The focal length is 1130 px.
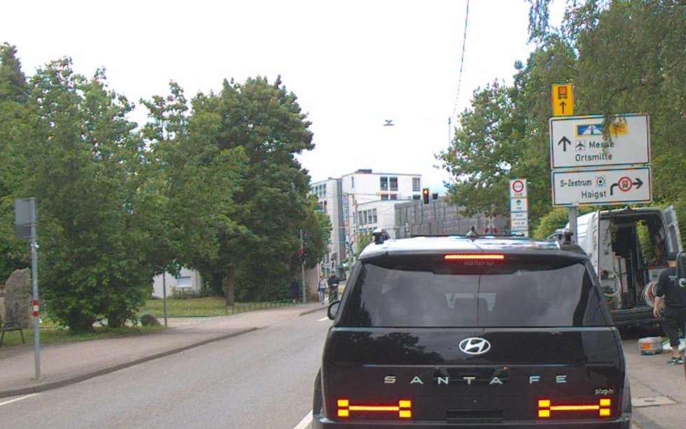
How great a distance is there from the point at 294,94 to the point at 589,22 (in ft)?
126

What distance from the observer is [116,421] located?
514 inches

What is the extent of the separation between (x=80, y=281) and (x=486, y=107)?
34.3 m

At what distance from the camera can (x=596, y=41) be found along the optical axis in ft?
83.6

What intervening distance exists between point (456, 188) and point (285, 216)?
1065cm

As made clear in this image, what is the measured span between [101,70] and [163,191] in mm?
3641

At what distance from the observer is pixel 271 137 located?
5976 cm

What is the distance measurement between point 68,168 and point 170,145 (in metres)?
4.04

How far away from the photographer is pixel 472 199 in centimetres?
6509

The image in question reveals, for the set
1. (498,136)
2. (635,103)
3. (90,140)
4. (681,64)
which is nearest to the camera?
(681,64)

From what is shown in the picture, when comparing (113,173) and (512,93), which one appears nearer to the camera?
(113,173)

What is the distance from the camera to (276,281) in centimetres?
7254

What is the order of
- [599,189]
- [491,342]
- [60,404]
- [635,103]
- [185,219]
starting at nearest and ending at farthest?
1. [491,342]
2. [60,404]
3. [599,189]
4. [635,103]
5. [185,219]

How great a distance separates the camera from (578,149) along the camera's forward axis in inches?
892

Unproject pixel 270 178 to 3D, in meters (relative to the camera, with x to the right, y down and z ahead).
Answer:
(-3.71, -1.74, 59.81)

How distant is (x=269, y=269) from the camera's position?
72.0 meters

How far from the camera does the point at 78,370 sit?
2196 centimetres

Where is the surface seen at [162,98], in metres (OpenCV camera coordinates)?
(-5.49, -3.37, 35.96)

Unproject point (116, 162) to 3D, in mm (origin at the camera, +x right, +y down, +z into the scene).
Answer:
(-6349, -1381, 33243)

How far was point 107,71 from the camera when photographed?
32932 millimetres

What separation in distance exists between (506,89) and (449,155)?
5.71m

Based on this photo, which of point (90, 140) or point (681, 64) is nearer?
point (681, 64)

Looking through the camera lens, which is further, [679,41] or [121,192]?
[121,192]
